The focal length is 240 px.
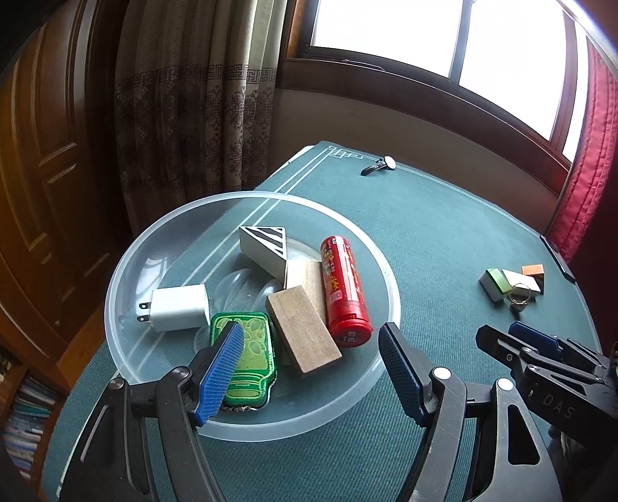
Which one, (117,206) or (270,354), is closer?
(270,354)

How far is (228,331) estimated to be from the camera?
0.102m

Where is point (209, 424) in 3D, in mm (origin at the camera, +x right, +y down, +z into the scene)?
(-48, 79, 87)

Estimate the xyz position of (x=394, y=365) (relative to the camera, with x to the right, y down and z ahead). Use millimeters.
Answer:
(36, 45, 89)

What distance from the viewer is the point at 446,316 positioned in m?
0.198

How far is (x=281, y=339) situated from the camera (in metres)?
0.143

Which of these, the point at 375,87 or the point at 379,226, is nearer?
the point at 379,226

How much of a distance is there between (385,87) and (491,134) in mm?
360

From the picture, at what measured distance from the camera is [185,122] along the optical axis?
1.974 feet

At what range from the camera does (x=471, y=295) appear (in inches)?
8.73

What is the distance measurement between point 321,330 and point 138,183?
0.915 meters

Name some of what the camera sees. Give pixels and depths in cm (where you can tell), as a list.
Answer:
- clear plastic bowl (162, 239)
- striped wedge (263, 247): 19.2 cm
- wooden block (303, 334): 14.0 cm
- red can (344, 292): 16.0 cm
- white charger (180, 307): 14.4 cm
- wooden door (46, 135)

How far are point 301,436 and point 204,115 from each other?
2.655 feet

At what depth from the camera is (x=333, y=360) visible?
0.131m

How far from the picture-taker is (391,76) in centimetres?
50.6

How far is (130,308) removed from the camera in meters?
0.142

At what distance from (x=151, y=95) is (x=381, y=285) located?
0.844 m

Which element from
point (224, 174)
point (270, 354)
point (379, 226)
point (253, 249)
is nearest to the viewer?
point (270, 354)
